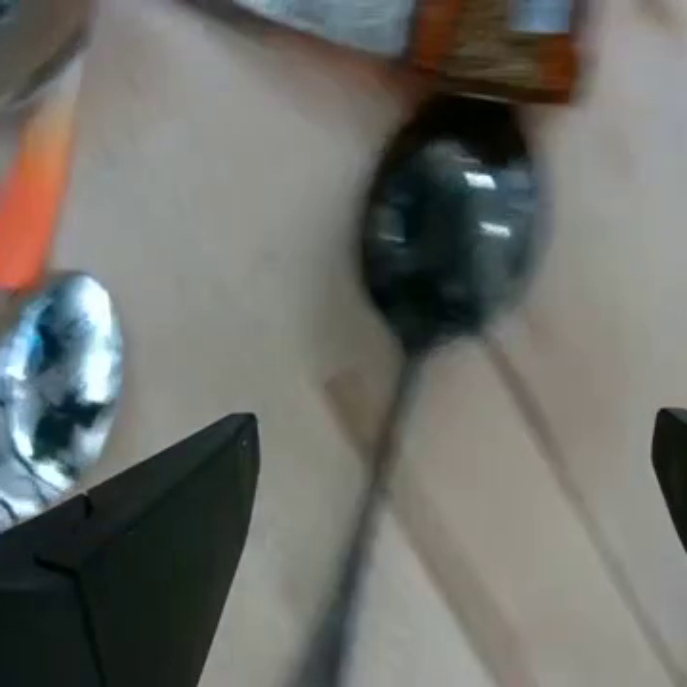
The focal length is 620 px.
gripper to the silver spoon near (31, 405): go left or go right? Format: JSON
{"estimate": "left"}
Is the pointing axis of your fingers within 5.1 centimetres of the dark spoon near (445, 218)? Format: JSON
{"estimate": true}
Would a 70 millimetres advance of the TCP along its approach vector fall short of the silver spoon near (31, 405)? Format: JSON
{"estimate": false}
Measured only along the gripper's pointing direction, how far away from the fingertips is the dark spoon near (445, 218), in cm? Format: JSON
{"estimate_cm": 5.6}
